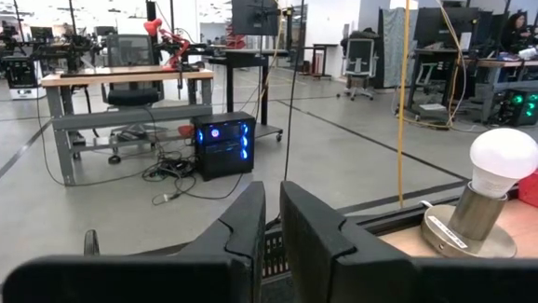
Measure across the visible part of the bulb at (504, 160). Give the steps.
Physical size ~ 7.5 cm
Endpoints: (504, 129), (504, 195)
Apparent size = 195 - 129 = 66 px
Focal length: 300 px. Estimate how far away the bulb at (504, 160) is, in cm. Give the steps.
Depth = focal length * physical size / apparent size = 300 * 7.5 / 66 = 34.1 cm
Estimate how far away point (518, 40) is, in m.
3.860
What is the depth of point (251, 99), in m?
3.784
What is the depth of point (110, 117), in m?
2.188
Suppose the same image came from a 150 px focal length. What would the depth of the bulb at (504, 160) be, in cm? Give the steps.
Depth = focal length * physical size / apparent size = 150 * 7.5 / 66 = 17.0 cm
